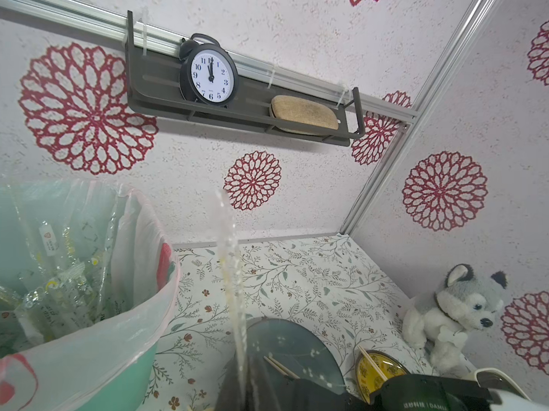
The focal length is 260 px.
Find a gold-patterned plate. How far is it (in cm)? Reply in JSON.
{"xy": [370, 382], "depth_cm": 52.0}
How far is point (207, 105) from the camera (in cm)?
39.1
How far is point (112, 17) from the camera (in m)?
0.364
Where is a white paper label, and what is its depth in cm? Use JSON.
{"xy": [47, 234], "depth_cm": 31.6}
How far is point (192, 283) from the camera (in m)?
0.571
